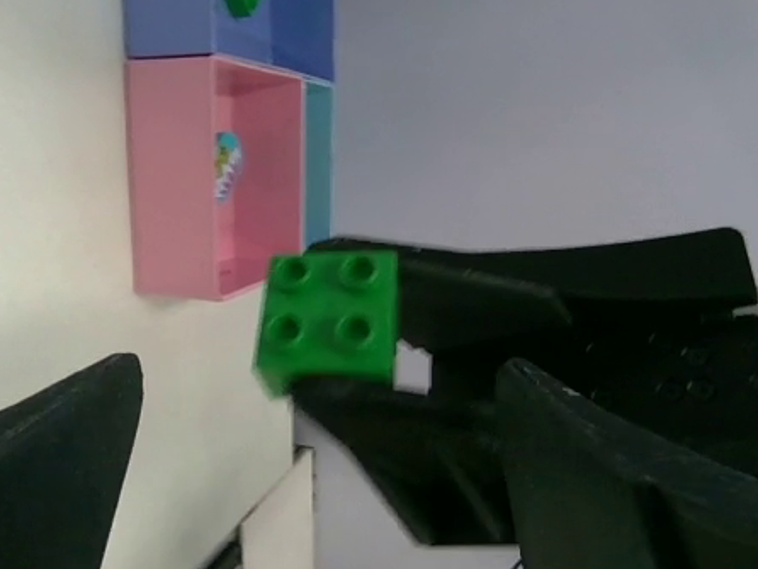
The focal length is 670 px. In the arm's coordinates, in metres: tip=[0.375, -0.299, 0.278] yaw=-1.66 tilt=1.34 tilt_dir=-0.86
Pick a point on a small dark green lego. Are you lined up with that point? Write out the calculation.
Small dark green lego: pixel (330, 301)
Going straight down, the gripper lands at: (311, 369)
Gap right in the picture ≈ 0.008 m
Gap up in the picture ≈ 0.015 m
Picture right, in the arm's axes = (cos(yaw), sin(yaw)) = (cos(-1.66), sin(-1.66)) = (-0.089, -0.996)
Picture up, in the arm's axes = (-sin(yaw), cos(yaw)) = (0.996, -0.089)
Move = gap right × picture right + gap up × picture up = 0.008 × (-0.089, -0.996) + 0.015 × (0.996, -0.089) = (0.014, -0.009) m
Goal = tip + move = (0.375, -0.299) + (0.014, -0.009) = (0.389, -0.308) m
Length of the move = √(0.014² + (-0.009)²) = 0.017 m
Lined up (within 0.02 m)? 0.017 < 0.02, so yes
